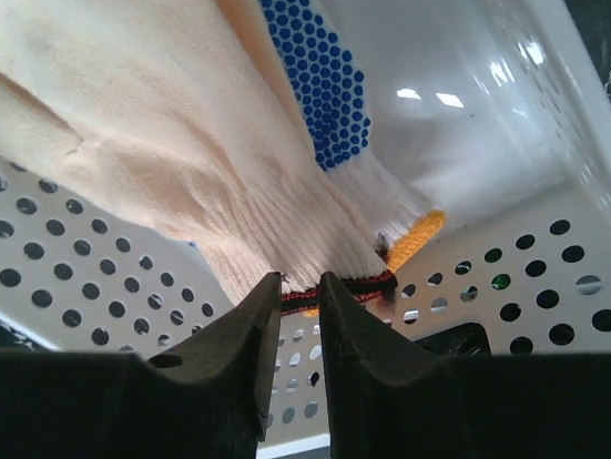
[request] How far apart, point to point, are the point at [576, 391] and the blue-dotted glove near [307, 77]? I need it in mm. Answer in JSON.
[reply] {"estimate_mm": 125}
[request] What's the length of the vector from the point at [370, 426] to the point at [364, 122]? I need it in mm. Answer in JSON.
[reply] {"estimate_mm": 110}
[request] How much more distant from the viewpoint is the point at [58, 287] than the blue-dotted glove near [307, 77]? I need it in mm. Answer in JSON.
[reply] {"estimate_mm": 48}
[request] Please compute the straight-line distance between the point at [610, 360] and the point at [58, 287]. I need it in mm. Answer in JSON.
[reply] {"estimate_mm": 202}
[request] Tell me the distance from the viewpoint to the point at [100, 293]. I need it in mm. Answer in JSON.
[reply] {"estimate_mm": 200}
